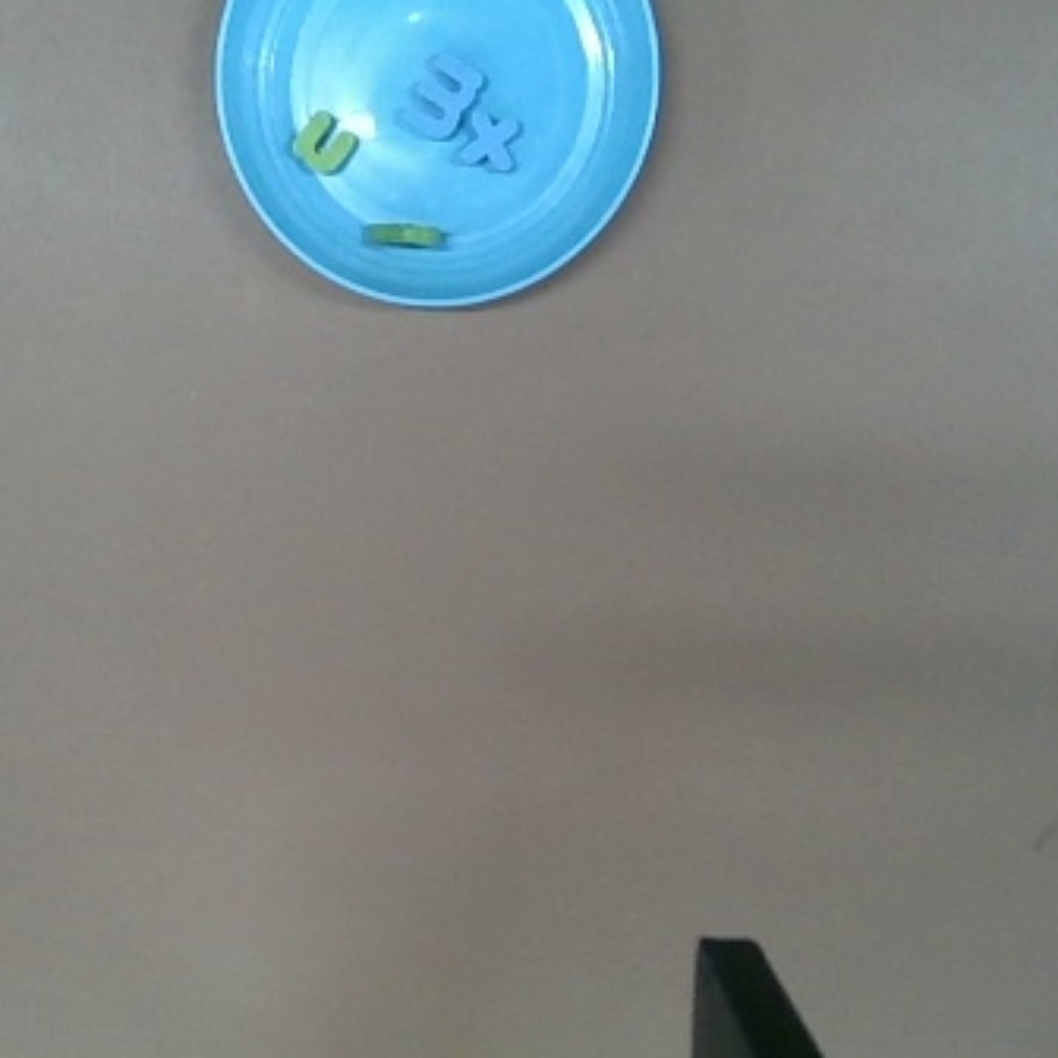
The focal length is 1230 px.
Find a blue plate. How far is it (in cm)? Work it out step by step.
Location: (439, 36)
Endpoints: (218, 72), (659, 72)
Apparent span = 659 - 218 = 441 px
Actual span ~ 19.8 cm
Depth = focal length * actual span / apparent span = 1230 * 19.8 / 441 = 55.2 cm
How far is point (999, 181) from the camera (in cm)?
57.1
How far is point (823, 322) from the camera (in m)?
0.59
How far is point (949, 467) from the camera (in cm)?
60.1
